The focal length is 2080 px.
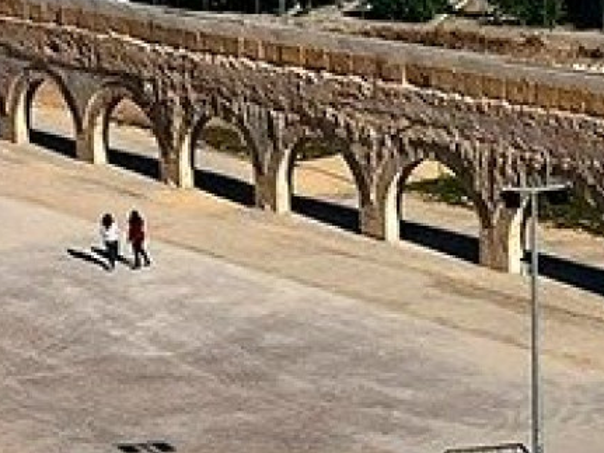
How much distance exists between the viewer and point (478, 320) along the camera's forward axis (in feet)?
128

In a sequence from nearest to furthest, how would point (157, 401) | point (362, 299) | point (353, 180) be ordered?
point (157, 401), point (362, 299), point (353, 180)

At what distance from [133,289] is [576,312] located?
8.74m

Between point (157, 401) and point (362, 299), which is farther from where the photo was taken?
point (362, 299)

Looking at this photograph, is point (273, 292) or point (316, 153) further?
point (316, 153)

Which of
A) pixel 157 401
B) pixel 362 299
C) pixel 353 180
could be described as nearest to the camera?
pixel 157 401

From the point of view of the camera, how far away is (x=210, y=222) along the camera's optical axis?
47461mm

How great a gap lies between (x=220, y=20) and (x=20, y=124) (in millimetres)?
9818

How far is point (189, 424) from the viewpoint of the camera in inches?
1296

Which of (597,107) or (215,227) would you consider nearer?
(597,107)

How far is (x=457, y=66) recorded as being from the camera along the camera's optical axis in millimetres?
42591

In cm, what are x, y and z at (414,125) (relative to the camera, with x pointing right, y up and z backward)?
(236, 213, -4385)

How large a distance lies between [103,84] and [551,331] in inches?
706

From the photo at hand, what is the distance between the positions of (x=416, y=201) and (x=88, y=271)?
32.9 ft

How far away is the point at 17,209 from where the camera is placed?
48757 millimetres

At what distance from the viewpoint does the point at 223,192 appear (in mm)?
50589

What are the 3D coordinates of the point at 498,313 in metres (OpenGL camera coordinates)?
(3.71, -1.64, -39.60)

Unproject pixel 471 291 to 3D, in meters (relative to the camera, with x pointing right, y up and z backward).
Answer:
(3.34, -1.27, -41.23)

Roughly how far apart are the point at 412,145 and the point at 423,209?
5100mm

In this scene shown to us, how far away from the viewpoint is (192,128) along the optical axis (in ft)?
165

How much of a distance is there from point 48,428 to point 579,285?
43.7ft

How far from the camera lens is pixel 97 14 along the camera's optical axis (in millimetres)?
52198

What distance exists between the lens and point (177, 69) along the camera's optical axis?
4988 cm
